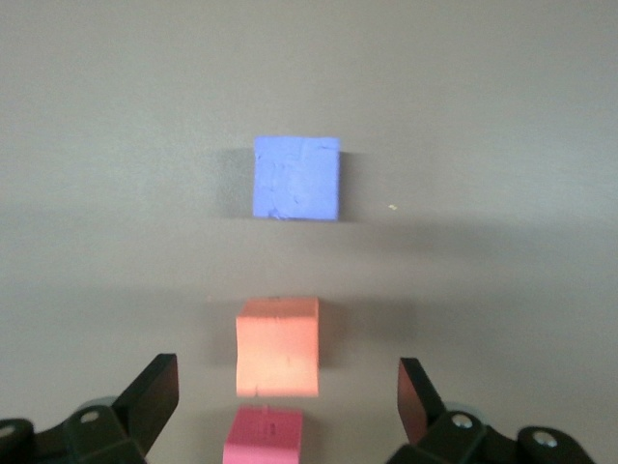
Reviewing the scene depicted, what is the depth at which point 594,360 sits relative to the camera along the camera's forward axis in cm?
34.2

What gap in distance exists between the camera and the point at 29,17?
317 mm

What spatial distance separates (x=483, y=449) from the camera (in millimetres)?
98

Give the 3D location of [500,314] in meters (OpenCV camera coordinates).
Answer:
(0.172, 0.071, 0.339)

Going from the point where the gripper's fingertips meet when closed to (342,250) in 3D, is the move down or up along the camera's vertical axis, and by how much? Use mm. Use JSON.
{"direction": "up", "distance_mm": 49}

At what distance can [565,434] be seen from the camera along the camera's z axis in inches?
3.82

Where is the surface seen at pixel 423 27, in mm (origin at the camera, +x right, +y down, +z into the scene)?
(95, -177, 315)

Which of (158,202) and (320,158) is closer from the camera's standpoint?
(320,158)

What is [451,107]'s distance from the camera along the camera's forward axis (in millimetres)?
321

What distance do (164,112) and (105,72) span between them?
0.199 feet

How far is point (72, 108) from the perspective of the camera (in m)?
0.324

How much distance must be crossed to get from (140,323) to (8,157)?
0.187 metres

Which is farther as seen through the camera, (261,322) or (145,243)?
(145,243)

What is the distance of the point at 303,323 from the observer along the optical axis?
283mm

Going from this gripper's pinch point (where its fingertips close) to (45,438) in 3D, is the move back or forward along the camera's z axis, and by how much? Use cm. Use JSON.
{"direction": "back", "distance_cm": 6.3}

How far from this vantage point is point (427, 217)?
33.1 cm

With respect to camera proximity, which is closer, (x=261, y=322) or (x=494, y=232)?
(x=261, y=322)

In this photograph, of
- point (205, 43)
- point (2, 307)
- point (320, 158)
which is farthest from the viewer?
point (2, 307)

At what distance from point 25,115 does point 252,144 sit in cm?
20.1

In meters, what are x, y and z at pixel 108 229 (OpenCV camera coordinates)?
(-0.183, -0.006, 0.334)

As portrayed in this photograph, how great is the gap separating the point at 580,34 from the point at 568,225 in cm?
16.2

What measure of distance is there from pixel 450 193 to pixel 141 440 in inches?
11.48

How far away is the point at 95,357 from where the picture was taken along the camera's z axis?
0.346 m

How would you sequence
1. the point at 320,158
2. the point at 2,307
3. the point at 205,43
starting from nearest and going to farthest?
the point at 320,158 < the point at 205,43 < the point at 2,307

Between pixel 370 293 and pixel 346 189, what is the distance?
3.75 inches

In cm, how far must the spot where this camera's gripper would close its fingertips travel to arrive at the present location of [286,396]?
20.5

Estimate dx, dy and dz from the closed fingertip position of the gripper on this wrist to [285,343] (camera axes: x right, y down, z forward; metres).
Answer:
(-0.010, 0.019, 0.119)
